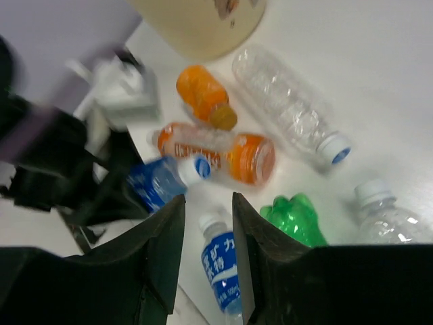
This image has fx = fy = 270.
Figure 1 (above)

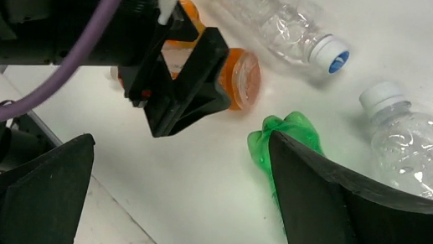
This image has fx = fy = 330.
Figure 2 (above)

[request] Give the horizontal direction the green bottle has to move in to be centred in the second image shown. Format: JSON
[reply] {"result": "left"}
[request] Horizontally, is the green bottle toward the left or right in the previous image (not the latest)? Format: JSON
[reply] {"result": "right"}
